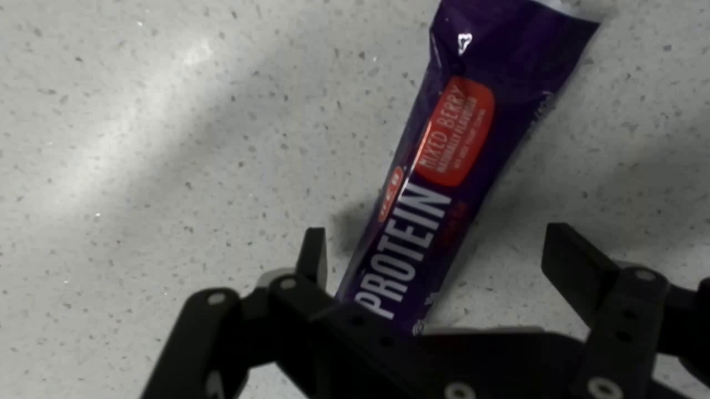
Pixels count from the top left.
Determine whether the speckled countertop seen at (166, 277) or the point at (586, 376) is closer to the camera. Tell me briefly.
The point at (586, 376) is closest.
How far off is the point at (331, 175) from whoever took this picture? Tell me briefly.
Somewhere near 161 mm.
Quick one: depth of the point at (99, 41)? Tell me briefly.
It's 150 mm away.
In this picture, how far from the camera is the point at (309, 303)? Tell me briefly.
102 mm from the camera.
depth check: the point at (625, 250) vs the point at (109, 353), which is farther
Tell me briefly.
The point at (109, 353) sits farther back.
What is the depth value of the point at (14, 98)? Tell me briefly.
About 161 mm.
